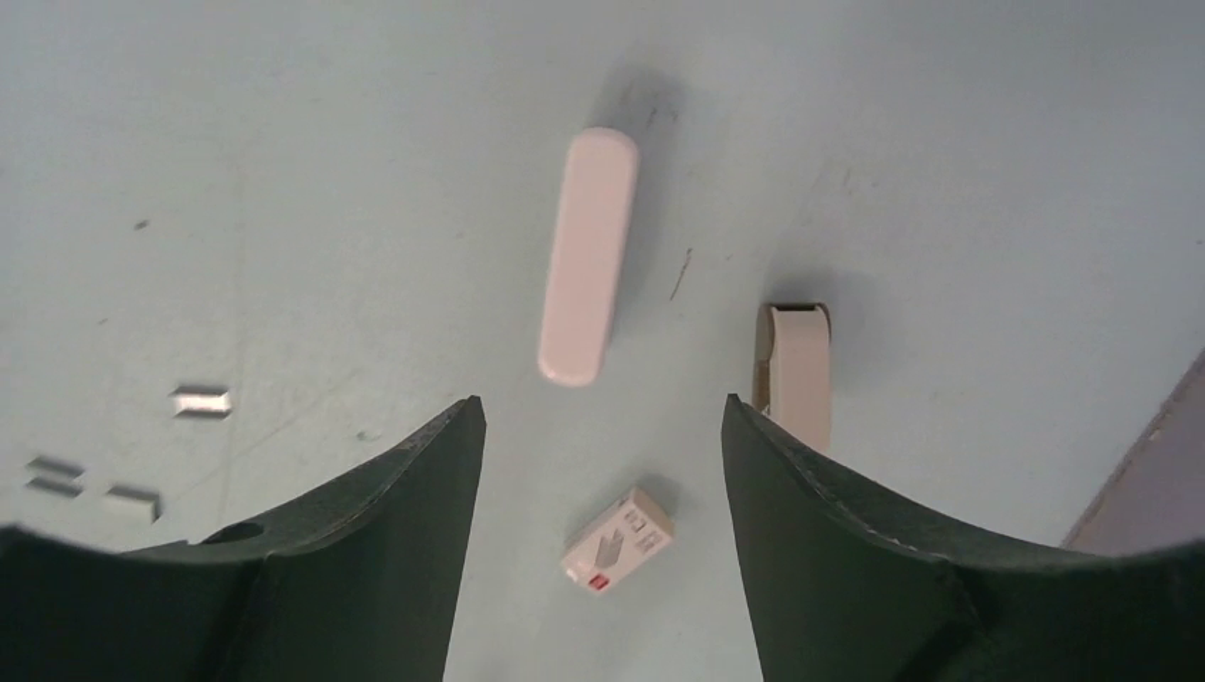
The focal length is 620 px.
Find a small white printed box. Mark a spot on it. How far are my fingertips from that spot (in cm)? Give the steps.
Where the fingertips would meet: pixel (601, 410), depth ≈ 14.9 cm
Small white printed box: pixel (630, 533), depth ≈ 30.6 cm
Forward = object depth − fingertip depth = 30.6 − 14.9 = 15.7 cm
Right of the fingertips ≈ 1.3 cm
Down from the fingertips ≈ 7.9 cm
Total distance = √(forward² + right² + down²) = √(15.7² + 1.3² + 7.9²) = 17.6 cm
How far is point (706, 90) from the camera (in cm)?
25.7
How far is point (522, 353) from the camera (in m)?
0.30
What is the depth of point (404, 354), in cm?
29.9
